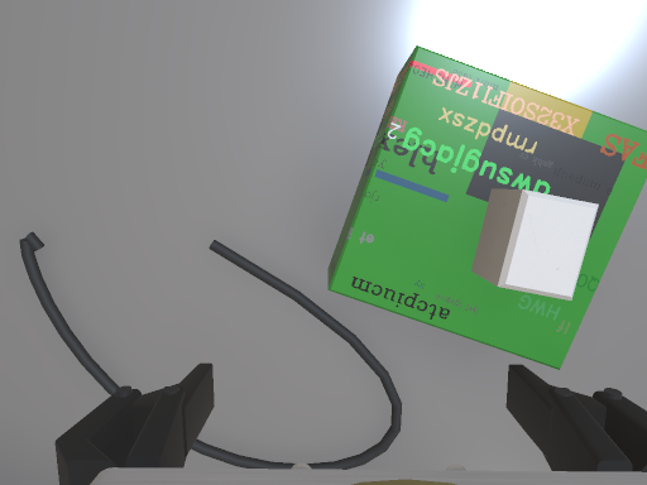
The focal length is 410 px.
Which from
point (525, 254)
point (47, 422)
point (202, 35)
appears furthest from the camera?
point (47, 422)

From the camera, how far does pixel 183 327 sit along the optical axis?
18.1 cm

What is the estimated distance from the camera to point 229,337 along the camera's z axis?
0.181 metres

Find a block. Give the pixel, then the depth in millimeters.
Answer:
[533,241], 113 millimeters

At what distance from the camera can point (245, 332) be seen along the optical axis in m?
0.181

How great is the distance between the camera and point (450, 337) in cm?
18.1

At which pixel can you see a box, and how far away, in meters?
(450, 186), 0.135 meters

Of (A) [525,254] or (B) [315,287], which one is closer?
(A) [525,254]

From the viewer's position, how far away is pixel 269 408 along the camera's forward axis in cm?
18.6

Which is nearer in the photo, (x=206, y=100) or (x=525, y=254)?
(x=525, y=254)

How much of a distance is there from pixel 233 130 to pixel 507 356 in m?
0.153

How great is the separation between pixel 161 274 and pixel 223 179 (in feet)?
0.162

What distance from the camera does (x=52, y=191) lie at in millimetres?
173

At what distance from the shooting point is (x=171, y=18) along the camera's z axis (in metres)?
0.164

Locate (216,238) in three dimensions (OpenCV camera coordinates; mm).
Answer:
(-46, -2, 175)

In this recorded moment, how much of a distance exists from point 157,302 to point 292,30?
0.127 metres

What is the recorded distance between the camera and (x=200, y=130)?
6.67 inches

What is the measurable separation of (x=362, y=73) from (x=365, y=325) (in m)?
0.105

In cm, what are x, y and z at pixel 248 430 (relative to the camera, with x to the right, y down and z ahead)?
(-3.4, 8.5, 18.7)
